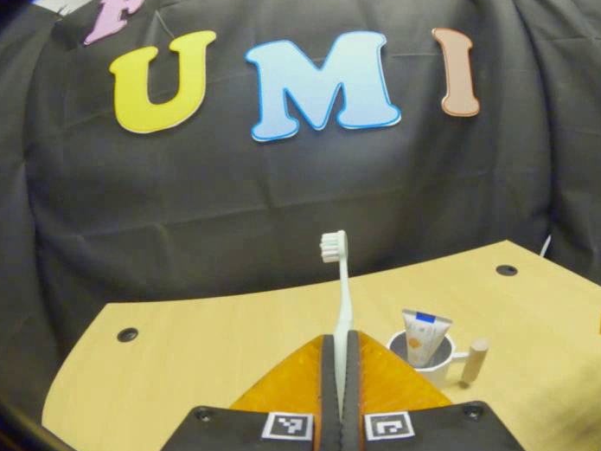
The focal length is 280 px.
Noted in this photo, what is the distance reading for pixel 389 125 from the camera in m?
0.69

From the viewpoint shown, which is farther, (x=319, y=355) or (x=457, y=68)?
(x=457, y=68)

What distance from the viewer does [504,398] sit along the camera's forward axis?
0.757 feet

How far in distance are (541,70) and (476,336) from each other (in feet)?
3.58

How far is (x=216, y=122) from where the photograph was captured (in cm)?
68.4

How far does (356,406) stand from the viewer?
0.07 m

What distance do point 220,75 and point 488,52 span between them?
886mm

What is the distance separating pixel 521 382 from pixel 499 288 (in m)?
0.31

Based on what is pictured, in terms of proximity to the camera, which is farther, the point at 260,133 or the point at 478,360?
the point at 260,133

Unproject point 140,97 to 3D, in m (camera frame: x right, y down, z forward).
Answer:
(-0.495, -0.421, 0.641)

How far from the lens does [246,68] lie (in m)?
0.65

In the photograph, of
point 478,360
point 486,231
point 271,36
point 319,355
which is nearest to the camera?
point 319,355

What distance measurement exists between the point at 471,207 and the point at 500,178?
6.54 inches

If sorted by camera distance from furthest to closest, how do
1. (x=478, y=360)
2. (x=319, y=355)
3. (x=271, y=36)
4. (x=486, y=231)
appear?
(x=486, y=231) → (x=271, y=36) → (x=478, y=360) → (x=319, y=355)

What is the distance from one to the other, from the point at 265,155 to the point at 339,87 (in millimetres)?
291

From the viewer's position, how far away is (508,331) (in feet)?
1.20

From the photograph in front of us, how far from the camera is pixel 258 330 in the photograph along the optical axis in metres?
0.52

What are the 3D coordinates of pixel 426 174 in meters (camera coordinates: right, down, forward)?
(0.366, -0.171, 0.734)

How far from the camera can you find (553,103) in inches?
23.36

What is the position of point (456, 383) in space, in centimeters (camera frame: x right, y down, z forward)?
(21.8, 26.9, 29.7)

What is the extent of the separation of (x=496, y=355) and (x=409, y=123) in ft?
2.25

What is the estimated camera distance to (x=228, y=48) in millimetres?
633

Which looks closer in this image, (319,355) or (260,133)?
(319,355)
